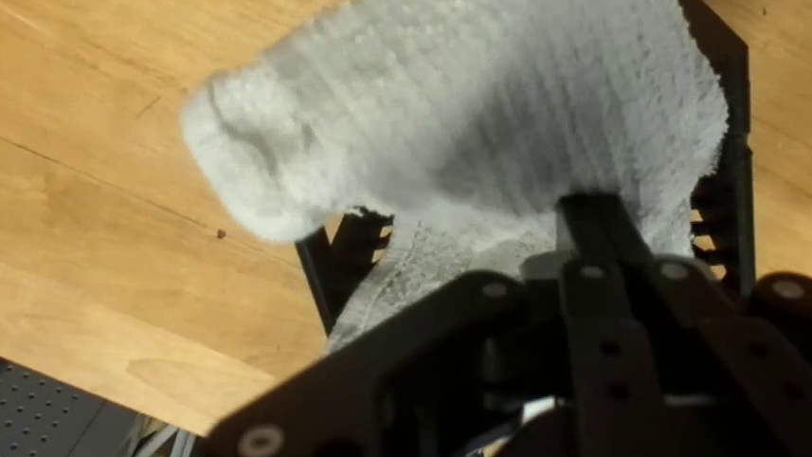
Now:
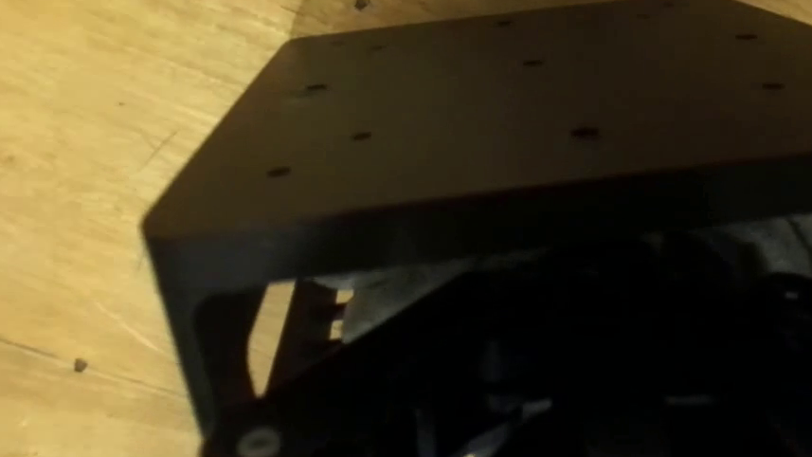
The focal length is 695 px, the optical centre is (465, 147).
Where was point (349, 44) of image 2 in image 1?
hidden
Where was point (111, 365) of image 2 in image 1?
[241, 236]
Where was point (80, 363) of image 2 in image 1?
[221, 232]
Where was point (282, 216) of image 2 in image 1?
moved
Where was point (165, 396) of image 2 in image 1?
[276, 262]
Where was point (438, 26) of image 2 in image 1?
hidden
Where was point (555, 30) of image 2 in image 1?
hidden
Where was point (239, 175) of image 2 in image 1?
moved
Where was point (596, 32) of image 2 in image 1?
hidden
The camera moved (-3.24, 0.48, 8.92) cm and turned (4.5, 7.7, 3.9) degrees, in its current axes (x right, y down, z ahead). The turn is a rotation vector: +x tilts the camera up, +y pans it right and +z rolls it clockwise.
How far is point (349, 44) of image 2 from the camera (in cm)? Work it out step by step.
Same point in image 1: hidden, so can't triangulate
Depth ≈ 20.5 cm
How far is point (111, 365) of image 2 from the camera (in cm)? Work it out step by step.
Same point in image 1: (241, 236)
Lens distortion: small
Without the rotation = (241, 236) rotated by (-4.5, -7.7, -3.9) degrees = (137, 318)
Disparity in y = 318 − 365 = -47 px
Pixels from centre = 318 − 147 = 171 px
Depth = (focal length × move down − pixels from centre × move ahead) ÷ disparity = (695 × 0.48 − 171 × 8.92) ÷ (-47) = (333.6 − 1525.32) ÷ (-47) = -1191.72 ÷ (-47) = 25.4 cm
